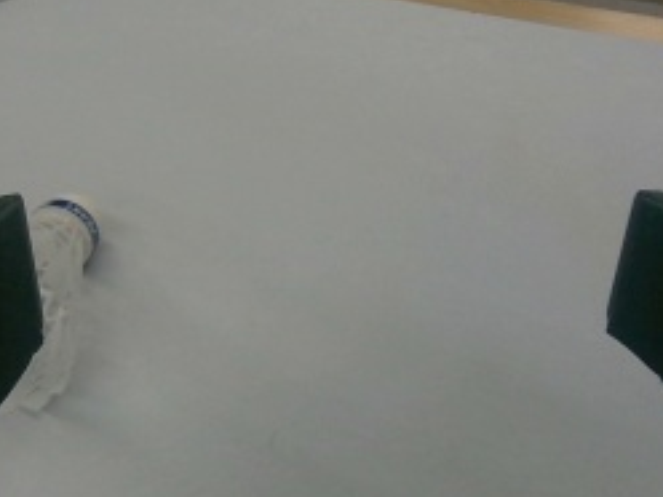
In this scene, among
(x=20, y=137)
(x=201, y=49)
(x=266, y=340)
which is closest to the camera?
(x=266, y=340)

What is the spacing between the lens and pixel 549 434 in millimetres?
177

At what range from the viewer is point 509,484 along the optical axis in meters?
0.166

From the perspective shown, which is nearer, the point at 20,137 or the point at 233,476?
the point at 233,476

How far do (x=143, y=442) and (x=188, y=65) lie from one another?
0.236 m

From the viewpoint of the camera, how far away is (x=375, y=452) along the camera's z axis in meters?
0.171

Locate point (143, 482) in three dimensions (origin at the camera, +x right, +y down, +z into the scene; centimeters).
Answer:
(-5.3, 6.5, 16.1)

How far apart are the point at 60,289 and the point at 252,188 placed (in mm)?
93

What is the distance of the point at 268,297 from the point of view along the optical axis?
0.210 metres

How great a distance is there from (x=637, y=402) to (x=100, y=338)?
0.172m

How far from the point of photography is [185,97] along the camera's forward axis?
31.0 centimetres

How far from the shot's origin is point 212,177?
25.9 cm

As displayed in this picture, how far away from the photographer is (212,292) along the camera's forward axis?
0.211 metres

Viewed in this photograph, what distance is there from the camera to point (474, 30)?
0.379m

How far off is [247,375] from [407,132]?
0.158 meters

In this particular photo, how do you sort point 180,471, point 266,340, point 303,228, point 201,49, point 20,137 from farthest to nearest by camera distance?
1. point 201,49
2. point 20,137
3. point 303,228
4. point 266,340
5. point 180,471

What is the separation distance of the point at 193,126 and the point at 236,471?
181 mm

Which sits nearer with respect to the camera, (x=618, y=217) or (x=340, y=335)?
(x=340, y=335)

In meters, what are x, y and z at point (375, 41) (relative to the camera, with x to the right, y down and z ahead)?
(0.027, -0.131, 0.364)

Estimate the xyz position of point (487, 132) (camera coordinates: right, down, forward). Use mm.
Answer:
(77, -58, 293)

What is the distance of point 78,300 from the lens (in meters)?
0.206

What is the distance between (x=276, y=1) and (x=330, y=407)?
32.3 centimetres
